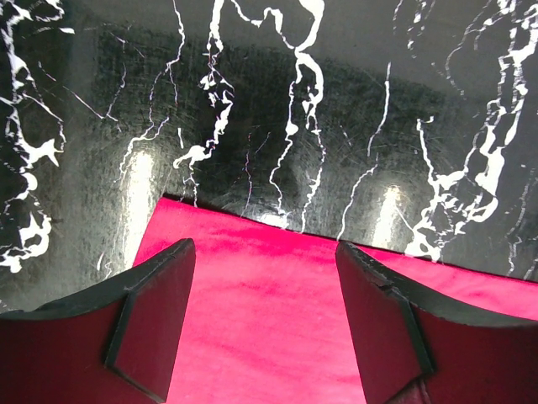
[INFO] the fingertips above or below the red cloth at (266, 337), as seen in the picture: above
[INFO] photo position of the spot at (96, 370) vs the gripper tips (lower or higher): lower
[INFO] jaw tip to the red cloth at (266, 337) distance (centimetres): 11.0
